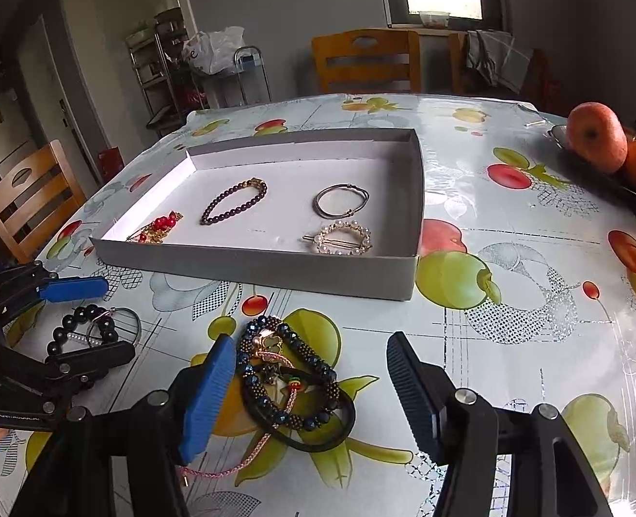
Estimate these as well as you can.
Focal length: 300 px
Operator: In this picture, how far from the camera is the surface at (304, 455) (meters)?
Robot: 0.118
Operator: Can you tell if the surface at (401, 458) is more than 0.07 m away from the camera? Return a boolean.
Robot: true
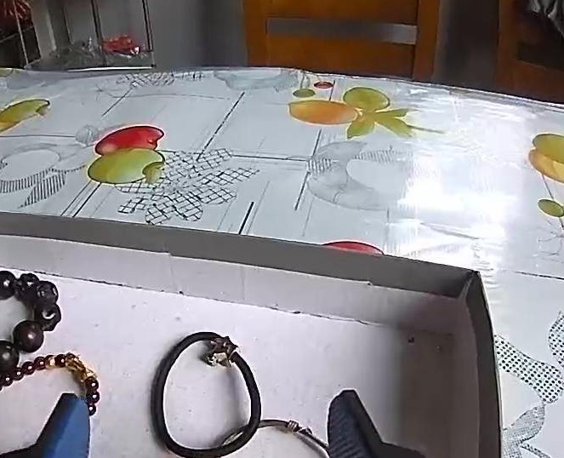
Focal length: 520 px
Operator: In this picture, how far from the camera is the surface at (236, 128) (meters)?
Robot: 0.406
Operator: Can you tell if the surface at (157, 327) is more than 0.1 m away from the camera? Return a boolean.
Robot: true
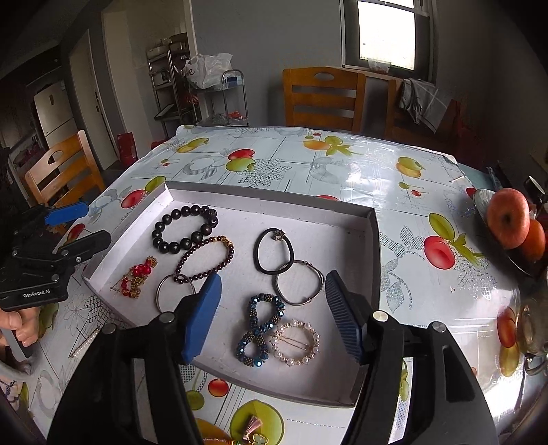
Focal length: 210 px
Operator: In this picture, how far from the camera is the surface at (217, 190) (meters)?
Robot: 0.270
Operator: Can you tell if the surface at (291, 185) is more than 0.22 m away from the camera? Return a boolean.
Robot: true
